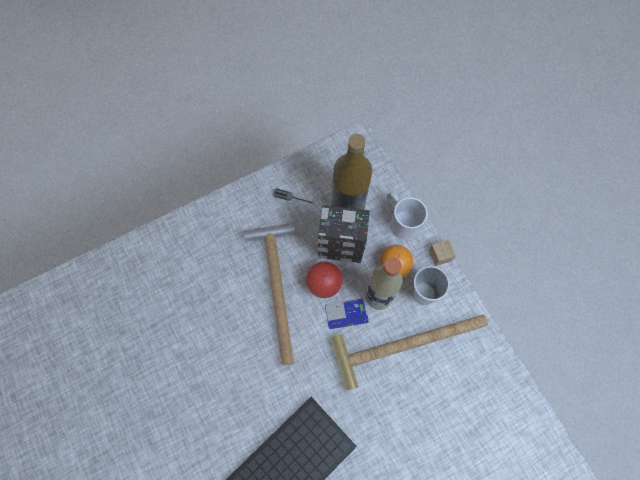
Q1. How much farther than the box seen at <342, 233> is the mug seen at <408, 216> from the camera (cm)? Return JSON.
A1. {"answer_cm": 16.8}

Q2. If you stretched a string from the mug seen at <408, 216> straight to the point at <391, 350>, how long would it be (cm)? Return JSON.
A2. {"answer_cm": 30.5}

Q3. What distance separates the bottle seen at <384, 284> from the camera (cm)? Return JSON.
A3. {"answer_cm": 105.9}

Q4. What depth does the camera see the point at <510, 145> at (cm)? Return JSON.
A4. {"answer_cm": 219.4}

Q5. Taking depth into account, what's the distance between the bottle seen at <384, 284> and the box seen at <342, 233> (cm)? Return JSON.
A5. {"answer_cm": 13.2}

